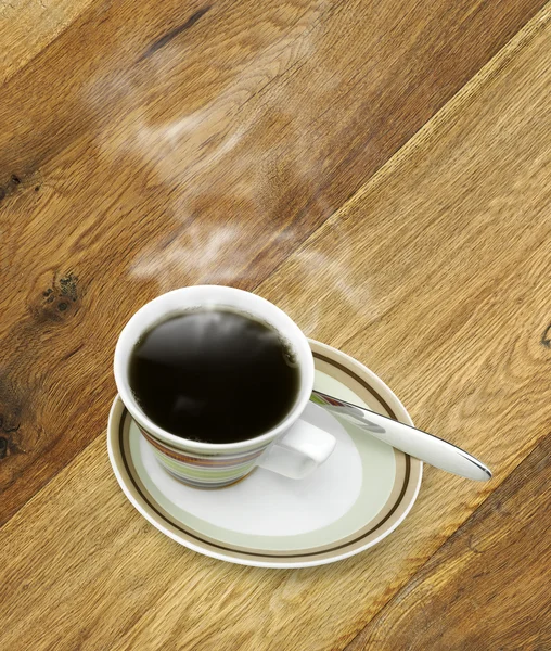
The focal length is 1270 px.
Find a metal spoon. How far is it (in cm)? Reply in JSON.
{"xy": [408, 438], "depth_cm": 58.9}
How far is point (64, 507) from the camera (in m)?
0.602
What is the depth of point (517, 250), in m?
0.693
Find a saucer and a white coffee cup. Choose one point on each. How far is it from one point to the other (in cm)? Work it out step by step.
Saucer: pixel (281, 500), depth ≈ 59.9 cm
White coffee cup: pixel (227, 457), depth ≈ 55.9 cm
Gap in the image plane ≈ 3.4 cm
Depth gap = 59.9 - 55.9 = 4.0 cm
Distance = √(gap in the image plane² + depth gap²) = √(3.4² + 4.0²) = 5.2 cm
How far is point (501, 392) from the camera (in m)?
0.652
